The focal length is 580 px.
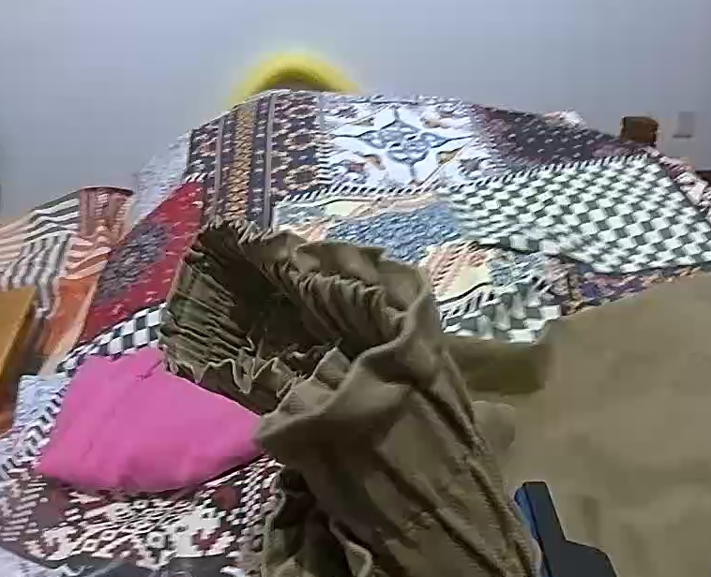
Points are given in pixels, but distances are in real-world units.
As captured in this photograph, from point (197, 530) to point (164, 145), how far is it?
1384 mm

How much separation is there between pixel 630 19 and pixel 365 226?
143.7 cm

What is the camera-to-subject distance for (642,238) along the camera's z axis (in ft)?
1.701

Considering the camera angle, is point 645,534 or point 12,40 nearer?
point 645,534

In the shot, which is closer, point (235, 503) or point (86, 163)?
point (235, 503)

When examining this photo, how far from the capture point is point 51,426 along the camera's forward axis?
0.388 m

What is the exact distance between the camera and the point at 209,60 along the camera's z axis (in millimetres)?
1400

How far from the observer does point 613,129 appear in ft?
5.432

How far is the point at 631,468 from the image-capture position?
9.57 inches

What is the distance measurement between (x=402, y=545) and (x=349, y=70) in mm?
1522

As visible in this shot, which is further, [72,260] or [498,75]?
[498,75]

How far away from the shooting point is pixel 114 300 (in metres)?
0.582

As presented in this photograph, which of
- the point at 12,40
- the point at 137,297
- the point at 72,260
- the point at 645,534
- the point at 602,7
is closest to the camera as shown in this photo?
the point at 645,534

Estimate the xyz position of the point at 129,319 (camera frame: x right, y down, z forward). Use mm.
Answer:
(-221, 26, 533)

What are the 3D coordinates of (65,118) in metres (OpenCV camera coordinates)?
(-0.809, -0.481, 1.403)

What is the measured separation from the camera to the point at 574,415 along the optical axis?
0.929ft

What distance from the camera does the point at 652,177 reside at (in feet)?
1.928

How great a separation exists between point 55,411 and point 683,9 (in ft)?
6.158

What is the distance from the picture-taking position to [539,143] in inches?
26.67

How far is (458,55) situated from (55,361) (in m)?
1.306

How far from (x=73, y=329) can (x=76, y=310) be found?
0.171m

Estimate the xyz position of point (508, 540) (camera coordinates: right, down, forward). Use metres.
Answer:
(0.024, 0.041, 0.084)

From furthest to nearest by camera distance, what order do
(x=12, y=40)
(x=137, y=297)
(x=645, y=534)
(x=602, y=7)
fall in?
(x=602, y=7)
(x=12, y=40)
(x=137, y=297)
(x=645, y=534)
